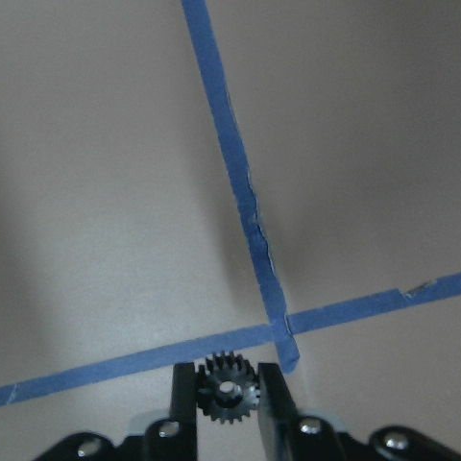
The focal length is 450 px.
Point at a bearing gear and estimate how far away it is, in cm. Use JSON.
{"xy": [228, 386], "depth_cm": 14.4}
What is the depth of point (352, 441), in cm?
11.6
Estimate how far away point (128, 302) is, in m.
0.21
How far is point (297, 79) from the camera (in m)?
0.19
